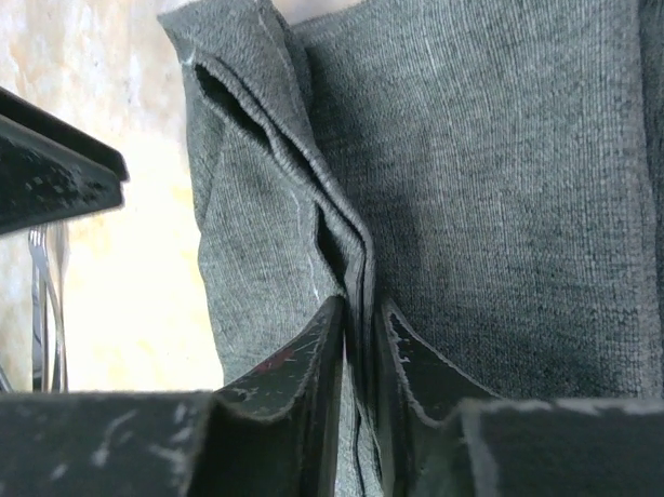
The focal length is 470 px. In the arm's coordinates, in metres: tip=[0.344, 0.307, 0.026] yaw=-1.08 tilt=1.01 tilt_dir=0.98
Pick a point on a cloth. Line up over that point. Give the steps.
Cloth: pixel (443, 135)
Spot straight below the gripper: (365, 304)
Gap right in the image ≈ 0.028 m
Gap up in the image ≈ 0.051 m
Image right, in the arm's axes = (cos(yaw), sin(yaw)) = (cos(-1.08), sin(-1.08)) = (0.471, -0.882)
Image up, in the arm's axes = (-sin(yaw), cos(yaw)) = (0.882, 0.471)
Move = gap right × image right + gap up × image up = 0.028 × (0.471, -0.882) + 0.051 × (0.882, 0.471) = (0.058, -0.001) m
Target = tip + move = (0.344, 0.307) + (0.058, -0.001) = (0.402, 0.306) m
Length of the move = √(0.058² + (-0.001)²) = 0.058 m
Already lined up (within 0.02 m)? 0.058 ≥ 0.02, so no
